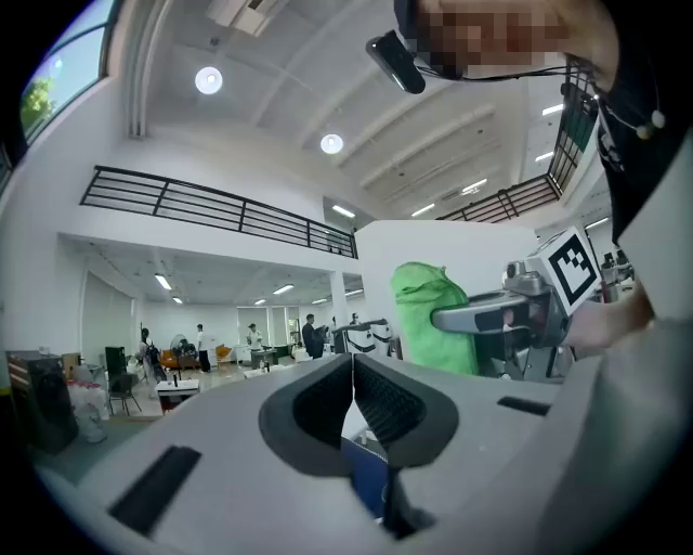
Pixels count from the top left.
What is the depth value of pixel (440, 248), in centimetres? Depth: 303 cm.
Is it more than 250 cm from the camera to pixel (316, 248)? Yes.
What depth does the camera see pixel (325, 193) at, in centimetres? Roughly 454 cm.
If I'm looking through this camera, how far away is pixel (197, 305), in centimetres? Depth: 504 cm.
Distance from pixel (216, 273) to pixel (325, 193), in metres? That's roughly 3.61 m.
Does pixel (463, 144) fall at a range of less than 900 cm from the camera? Yes.
